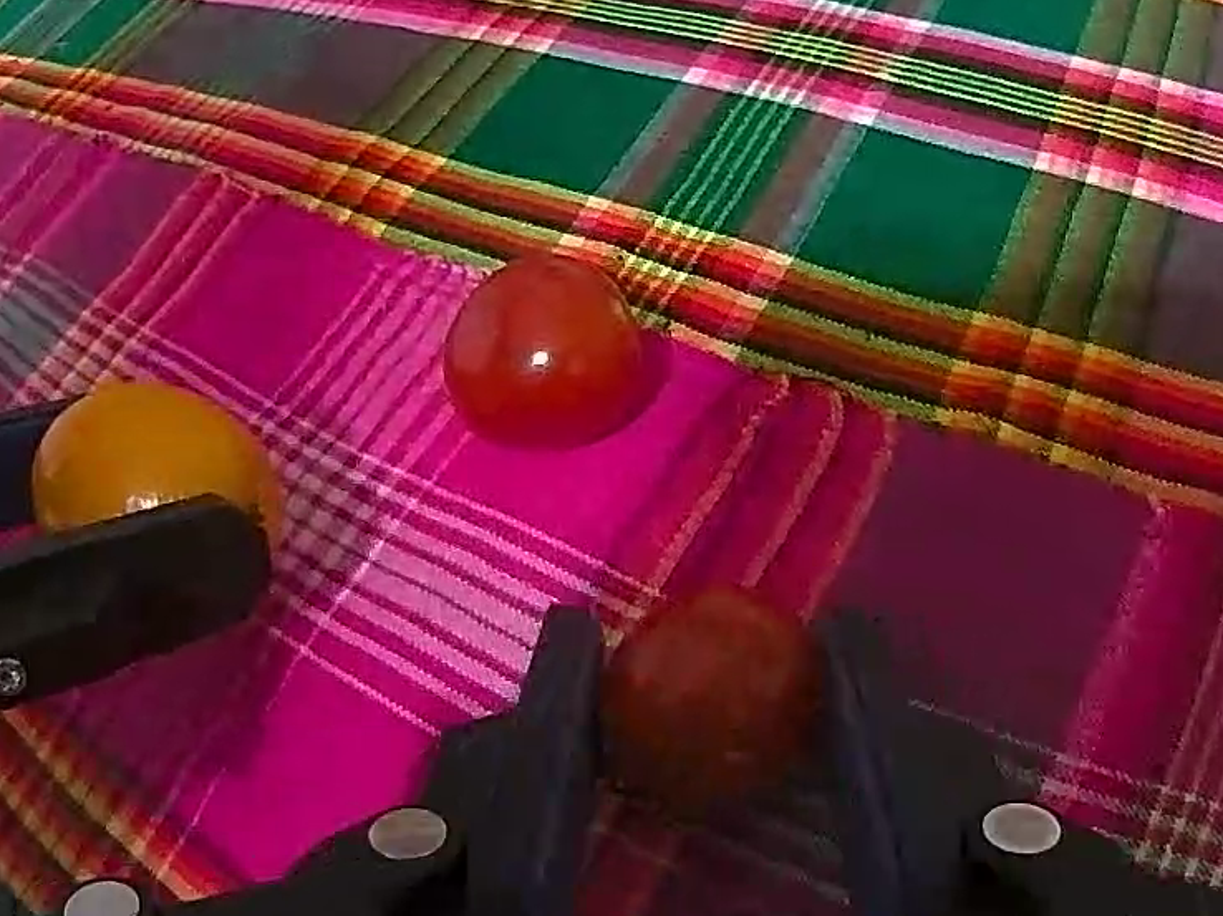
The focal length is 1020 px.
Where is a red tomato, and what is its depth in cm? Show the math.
Position in the image: (544, 340)
Edge pixels: (444, 350), (643, 350)
Apparent size = 643 - 444 = 199 px
Real size ≈ 2.9 cm
Depth = focal length * real size / apparent size = 1020 * 2.9 / 199 = 14.9 cm
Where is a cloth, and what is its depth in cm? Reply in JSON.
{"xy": [1041, 108], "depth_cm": 18.5}
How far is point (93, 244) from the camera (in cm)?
20.4
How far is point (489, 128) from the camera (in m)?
0.20
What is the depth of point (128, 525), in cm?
10.8
